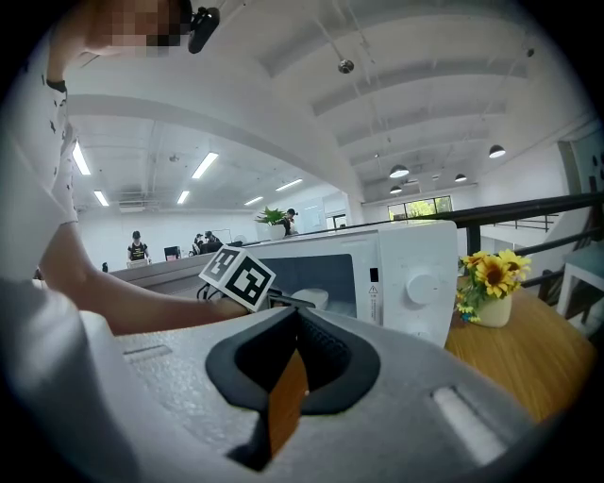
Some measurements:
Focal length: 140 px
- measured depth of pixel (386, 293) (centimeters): 16.7
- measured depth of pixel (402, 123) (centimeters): 261.5
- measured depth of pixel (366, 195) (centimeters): 532.4
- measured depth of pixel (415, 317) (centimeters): 14.2
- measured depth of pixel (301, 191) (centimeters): 538.9
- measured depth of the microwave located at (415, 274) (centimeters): 13.8
